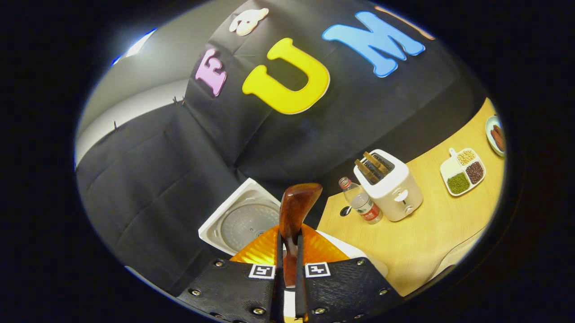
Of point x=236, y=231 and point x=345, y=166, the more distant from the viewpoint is point x=345, y=166.
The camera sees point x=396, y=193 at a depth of 0.266 meters.
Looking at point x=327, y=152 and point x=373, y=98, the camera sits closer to point x=373, y=98.
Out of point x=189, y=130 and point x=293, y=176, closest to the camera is point x=293, y=176.
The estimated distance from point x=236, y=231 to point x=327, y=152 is 0.529 meters.
